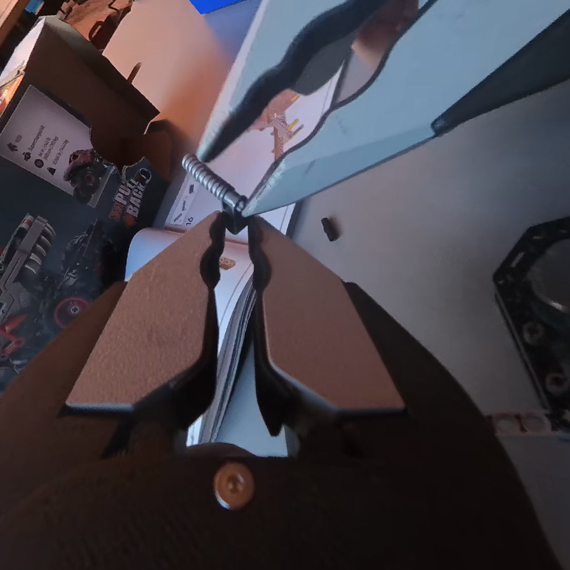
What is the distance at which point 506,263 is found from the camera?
0.147 metres

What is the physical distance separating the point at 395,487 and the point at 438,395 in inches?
0.94

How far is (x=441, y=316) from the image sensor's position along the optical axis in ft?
0.585

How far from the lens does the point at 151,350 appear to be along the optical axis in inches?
2.89

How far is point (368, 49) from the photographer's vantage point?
185 millimetres

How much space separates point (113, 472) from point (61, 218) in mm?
241

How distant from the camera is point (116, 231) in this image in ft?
0.886

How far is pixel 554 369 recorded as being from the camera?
0.126 m

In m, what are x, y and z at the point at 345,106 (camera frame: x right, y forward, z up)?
(0.017, 0.099, 0.054)

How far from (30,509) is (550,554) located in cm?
7.2

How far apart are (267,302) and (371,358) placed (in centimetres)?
2.8

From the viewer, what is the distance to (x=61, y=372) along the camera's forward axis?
6.7cm

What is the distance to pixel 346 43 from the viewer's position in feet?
0.426

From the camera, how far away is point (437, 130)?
0.098 m

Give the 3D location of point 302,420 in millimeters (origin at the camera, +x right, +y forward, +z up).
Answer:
(2, 74, -27)

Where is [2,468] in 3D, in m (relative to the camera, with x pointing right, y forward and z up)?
(-0.046, 0.053, -0.030)
